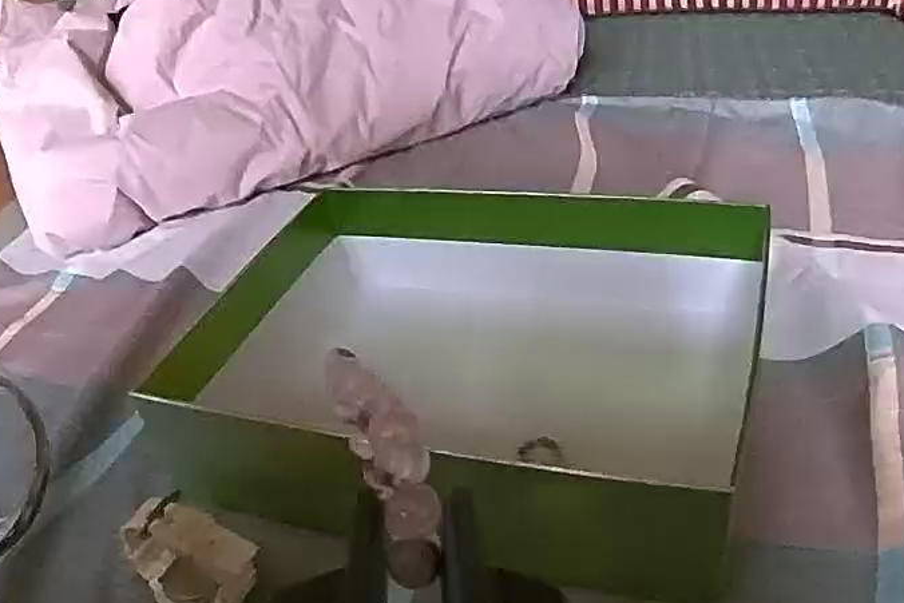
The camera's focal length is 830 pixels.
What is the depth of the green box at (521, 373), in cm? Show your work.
Real size ≈ 28.7 cm
Edge pixels: (196, 324), (746, 408)
Size in pixels = √((746 − 196)² + (408 − 324)²) = 556 px
Depth = focal length × real size ÷ size in pixels = 830 × 28.7 ÷ 556 = 42.8 cm
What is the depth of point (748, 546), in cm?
32.0
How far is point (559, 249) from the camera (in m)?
0.471
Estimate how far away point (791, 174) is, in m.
0.569
